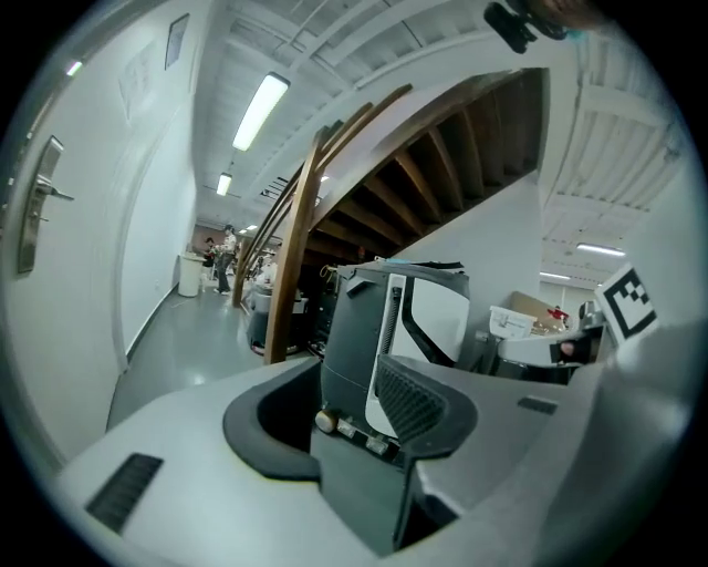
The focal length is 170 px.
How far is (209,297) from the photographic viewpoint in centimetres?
264.8

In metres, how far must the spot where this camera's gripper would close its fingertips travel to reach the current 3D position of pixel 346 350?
0.762

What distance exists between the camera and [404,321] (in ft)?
2.225

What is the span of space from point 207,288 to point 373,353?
13.258 ft

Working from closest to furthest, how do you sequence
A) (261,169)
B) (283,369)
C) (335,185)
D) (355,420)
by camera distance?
1. (283,369)
2. (355,420)
3. (335,185)
4. (261,169)

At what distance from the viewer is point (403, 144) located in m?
0.809

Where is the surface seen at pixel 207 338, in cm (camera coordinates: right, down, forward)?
(-159.2, 64.7, 142.3)

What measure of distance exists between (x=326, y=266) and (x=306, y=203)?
2.192 ft

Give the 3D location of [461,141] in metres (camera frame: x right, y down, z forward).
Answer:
(0.800, -1.017, 0.883)

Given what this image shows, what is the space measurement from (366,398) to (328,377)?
0.254 m

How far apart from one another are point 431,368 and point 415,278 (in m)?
0.639

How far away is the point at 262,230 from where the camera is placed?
204.4 cm

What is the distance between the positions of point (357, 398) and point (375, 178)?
140.7 centimetres

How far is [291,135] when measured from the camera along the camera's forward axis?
1577 mm

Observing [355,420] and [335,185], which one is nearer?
[355,420]

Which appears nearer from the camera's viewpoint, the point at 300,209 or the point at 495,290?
the point at 300,209

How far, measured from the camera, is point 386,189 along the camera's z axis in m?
1.242

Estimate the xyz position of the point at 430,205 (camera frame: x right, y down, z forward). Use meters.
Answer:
(0.743, -0.707, 1.434)

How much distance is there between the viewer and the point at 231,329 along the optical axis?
1.799 meters

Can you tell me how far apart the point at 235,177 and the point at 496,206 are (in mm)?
4039

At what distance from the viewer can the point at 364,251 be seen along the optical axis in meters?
1.806

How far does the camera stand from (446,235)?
174.5 centimetres

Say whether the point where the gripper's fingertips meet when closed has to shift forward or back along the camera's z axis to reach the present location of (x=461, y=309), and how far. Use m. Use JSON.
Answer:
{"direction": "forward", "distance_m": 0.517}

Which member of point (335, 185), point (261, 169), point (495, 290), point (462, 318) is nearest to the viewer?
point (462, 318)

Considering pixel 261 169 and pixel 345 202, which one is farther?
pixel 261 169

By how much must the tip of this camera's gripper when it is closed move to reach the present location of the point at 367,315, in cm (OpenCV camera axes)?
(6.1, 11.4, 65.4)

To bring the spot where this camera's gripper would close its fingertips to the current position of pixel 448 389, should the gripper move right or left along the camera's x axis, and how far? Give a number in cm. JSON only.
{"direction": "right", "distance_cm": 3.6}
